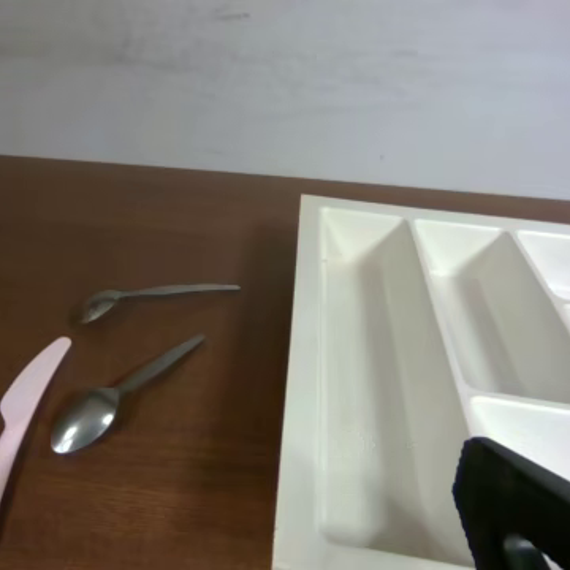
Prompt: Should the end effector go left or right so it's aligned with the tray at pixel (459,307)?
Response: Right

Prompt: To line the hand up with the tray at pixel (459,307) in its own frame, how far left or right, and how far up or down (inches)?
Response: 7.7 inches to the right, 5.0 inches down

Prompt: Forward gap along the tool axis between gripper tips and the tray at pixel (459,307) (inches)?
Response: About 11.6 inches

